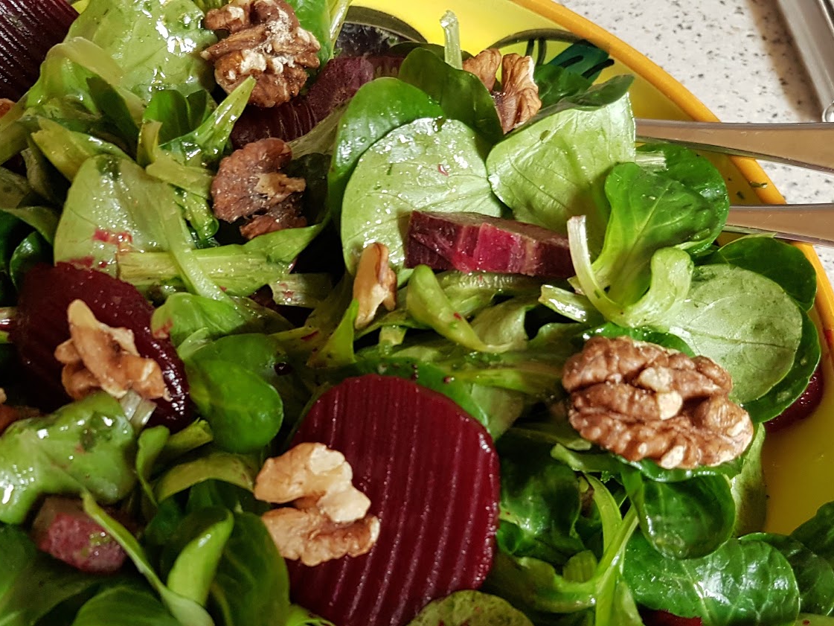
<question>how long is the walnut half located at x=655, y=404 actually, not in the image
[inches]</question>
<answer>approximately 1.4 inches</answer>
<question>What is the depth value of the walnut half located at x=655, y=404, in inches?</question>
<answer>approximately 7.8 inches</answer>
